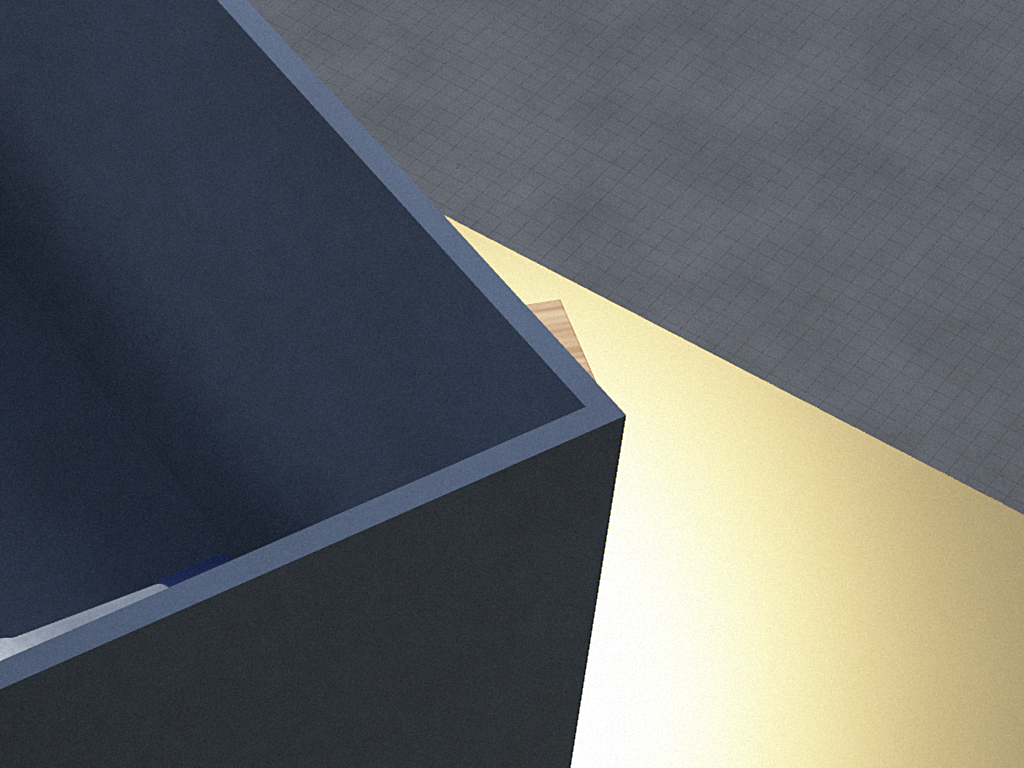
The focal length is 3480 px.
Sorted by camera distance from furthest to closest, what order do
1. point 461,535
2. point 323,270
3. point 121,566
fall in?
point 121,566 → point 323,270 → point 461,535

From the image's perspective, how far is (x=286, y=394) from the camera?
80.6 cm

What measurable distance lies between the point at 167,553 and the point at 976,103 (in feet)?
4.822

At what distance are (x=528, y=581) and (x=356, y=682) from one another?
41mm

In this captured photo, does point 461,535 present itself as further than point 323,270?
No

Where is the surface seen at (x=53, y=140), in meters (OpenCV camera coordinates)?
(-0.115, -0.061, 0.873)

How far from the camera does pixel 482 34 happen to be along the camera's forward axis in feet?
7.463

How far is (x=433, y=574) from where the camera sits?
680 millimetres

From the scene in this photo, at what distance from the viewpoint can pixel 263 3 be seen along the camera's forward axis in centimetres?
227.8

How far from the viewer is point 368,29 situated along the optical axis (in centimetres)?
226.8

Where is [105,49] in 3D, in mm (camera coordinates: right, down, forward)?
(-96, -79, 824)

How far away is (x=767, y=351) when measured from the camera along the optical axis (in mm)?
2091

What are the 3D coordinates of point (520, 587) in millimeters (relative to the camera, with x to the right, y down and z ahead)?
(2, 41, 702)

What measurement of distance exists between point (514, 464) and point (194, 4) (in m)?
0.158

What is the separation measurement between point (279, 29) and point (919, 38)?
42.4 centimetres

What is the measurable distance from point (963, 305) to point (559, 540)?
1462mm

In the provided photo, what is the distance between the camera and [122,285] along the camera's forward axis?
869mm

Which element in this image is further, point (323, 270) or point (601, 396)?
point (323, 270)

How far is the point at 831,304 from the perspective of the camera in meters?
2.124

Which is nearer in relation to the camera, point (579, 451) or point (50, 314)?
point (579, 451)

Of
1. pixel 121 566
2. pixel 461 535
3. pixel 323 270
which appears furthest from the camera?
pixel 121 566

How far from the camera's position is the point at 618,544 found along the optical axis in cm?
88.8

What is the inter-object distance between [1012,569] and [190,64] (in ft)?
0.846
